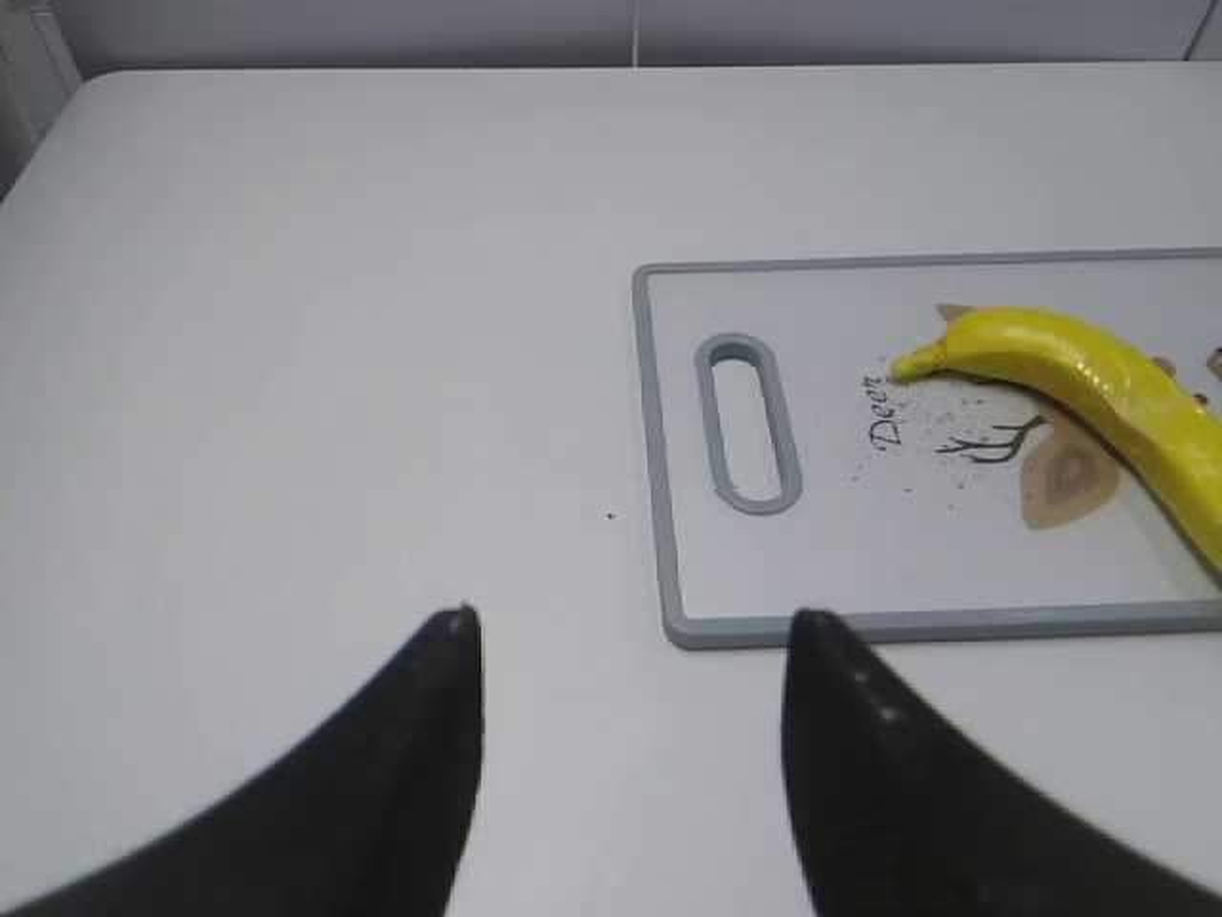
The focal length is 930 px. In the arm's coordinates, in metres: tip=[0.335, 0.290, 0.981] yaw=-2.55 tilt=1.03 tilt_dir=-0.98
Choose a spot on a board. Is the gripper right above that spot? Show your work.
Board: at (669, 461)
Spot straight below the gripper: below the image
Error right in the image ~ 0.024 m
Error up in the image ~ 0.209 m
Image right, in the arm's axes = (cos(yaw), sin(yaw)) = (cos(-2.55), sin(-2.55)) = (-0.830, -0.558)
Image up, in the arm's axes = (-sin(yaw), cos(yaw)) = (0.558, -0.830)
Move = error right * image right + error up * image up = 0.024 * (-0.830, -0.558) + 0.209 * (0.558, -0.830) = (0.097, -0.187) m
Target = tip + move = (0.335, 0.290) + (0.097, -0.187) = (0.432, 0.103) m
Distance to move = sqrt(0.097**2 + (-0.187)**2) = 0.211 m
Lined up (within 0.02 m)? 0.211 >= 0.02, so no
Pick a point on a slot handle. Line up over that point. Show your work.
Slot handle: at (745, 423)
Spot straight below the gripper: below the image
Error right in the image ~ 0.061 m
Error up in the image ~ 0.234 m
Image right, in the arm's axes = (cos(yaw), sin(yaw)) = (cos(-2.55), sin(-2.55)) = (-0.830, -0.558)
Image up, in the arm's axes = (-sin(yaw), cos(yaw)) = (0.558, -0.830)
Move = error right * image right + error up * image up = 0.061 * (-0.830, -0.558) + 0.234 * (0.558, -0.830) = (0.080, -0.228) m
Target = tip + move = (0.335, 0.290) + (0.080, -0.228) = (0.415, 0.062) m
Distance to move = sqrt(0.080**2 + (-0.228)**2) = 0.242 m
Lined up before moving (within 0.02 m)? 0.242 >= 0.02, so no
